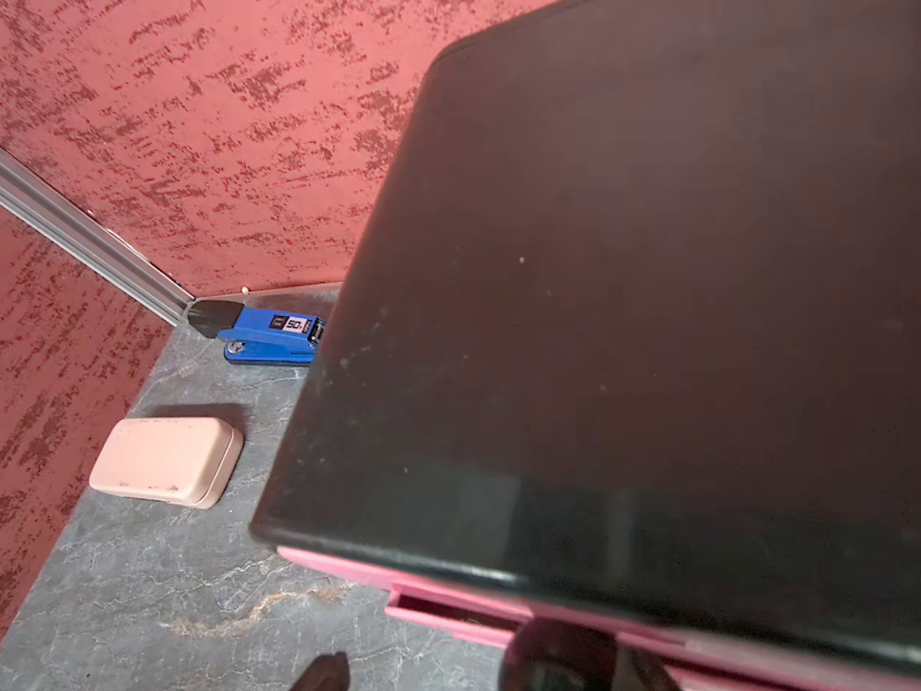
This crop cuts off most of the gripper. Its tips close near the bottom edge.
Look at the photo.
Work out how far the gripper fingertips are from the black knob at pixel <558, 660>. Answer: 1.7cm.
